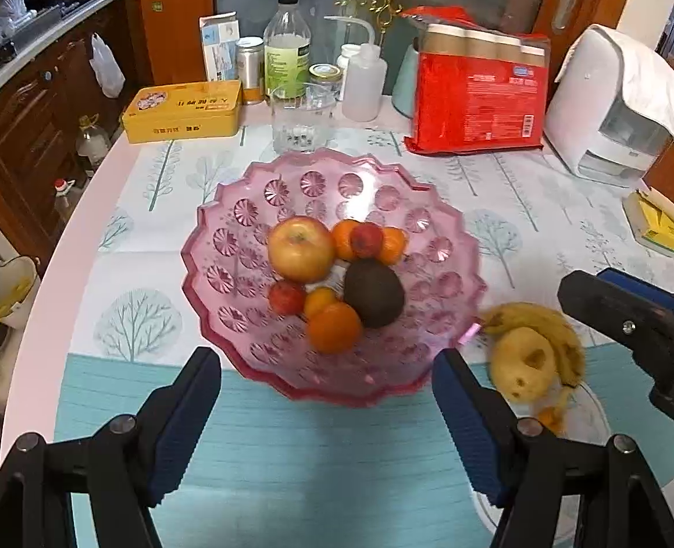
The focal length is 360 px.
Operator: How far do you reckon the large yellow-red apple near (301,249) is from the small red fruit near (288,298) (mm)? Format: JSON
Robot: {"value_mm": 46}
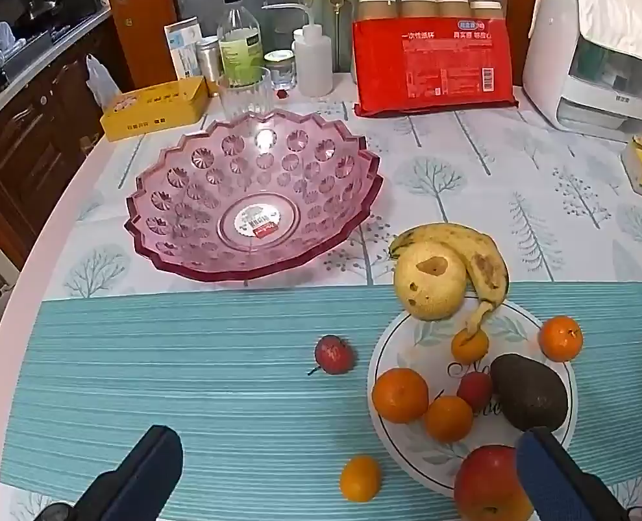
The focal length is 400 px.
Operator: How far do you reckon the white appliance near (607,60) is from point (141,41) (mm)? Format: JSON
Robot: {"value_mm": 846}
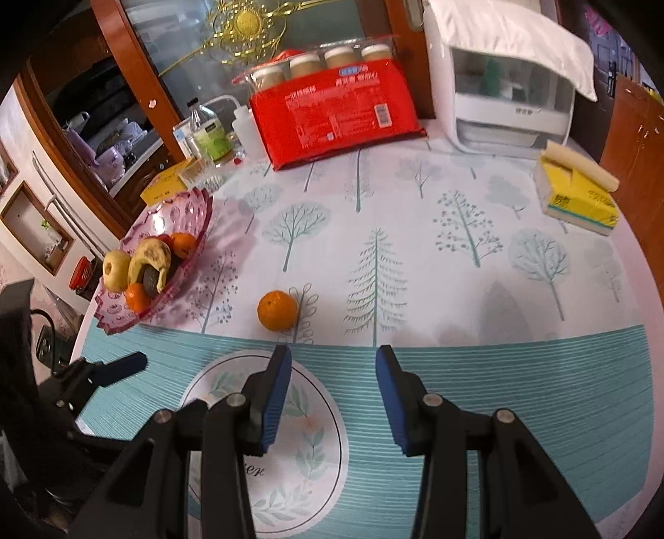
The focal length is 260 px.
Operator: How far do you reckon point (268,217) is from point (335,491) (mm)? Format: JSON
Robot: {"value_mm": 360}
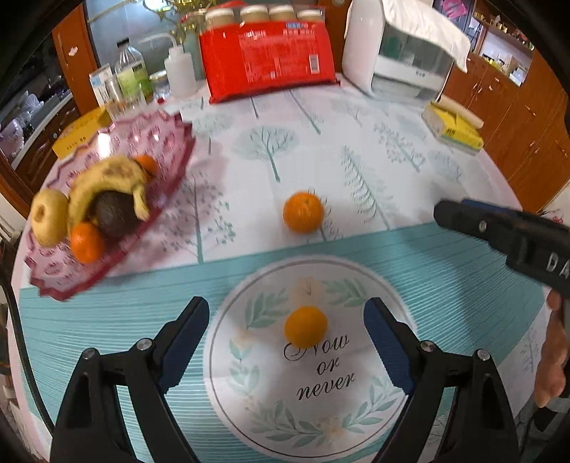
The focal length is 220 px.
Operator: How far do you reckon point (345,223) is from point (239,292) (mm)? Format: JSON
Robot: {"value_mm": 132}
